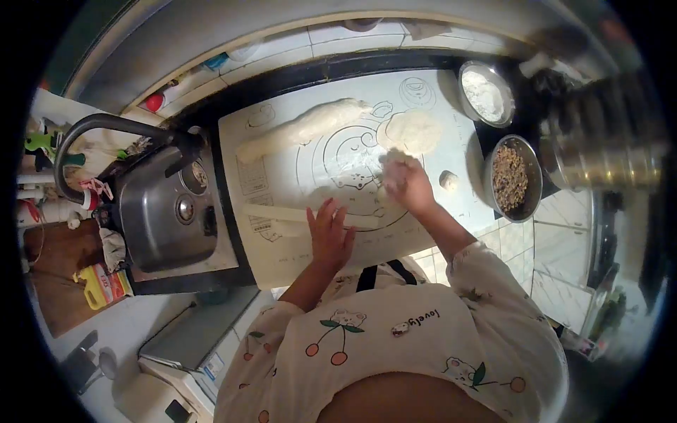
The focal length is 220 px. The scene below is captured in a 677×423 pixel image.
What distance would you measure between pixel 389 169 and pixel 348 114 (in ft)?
0.478

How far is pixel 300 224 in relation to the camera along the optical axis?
0.470 meters

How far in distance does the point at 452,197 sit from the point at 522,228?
1413 millimetres

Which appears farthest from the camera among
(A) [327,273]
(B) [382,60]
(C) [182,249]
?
(C) [182,249]

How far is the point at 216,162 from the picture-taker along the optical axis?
451 mm

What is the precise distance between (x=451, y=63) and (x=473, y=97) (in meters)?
0.115

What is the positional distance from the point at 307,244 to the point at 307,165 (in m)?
0.176

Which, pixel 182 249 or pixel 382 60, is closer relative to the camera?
pixel 382 60

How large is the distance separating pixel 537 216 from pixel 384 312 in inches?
69.07

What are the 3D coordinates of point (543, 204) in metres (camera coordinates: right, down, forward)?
(1.528, -0.010, 1.165)

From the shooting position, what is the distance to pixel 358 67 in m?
0.436

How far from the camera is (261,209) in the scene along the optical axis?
46.0 centimetres

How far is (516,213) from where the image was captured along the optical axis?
1.489ft

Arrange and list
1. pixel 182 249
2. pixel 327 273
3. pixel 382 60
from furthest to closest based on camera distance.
1. pixel 182 249
2. pixel 382 60
3. pixel 327 273

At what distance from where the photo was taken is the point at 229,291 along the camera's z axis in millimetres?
990

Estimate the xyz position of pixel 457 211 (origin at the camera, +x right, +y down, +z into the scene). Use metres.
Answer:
(0.278, 0.014, 0.498)

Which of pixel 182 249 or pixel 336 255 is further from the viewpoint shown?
pixel 182 249

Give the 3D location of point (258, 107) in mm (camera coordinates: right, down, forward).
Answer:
(-217, -241, 458)

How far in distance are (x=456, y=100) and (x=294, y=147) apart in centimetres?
43.3

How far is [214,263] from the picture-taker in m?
0.457

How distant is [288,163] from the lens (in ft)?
1.522

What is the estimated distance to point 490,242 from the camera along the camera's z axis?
130.2 cm

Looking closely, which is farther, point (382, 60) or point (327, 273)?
point (382, 60)
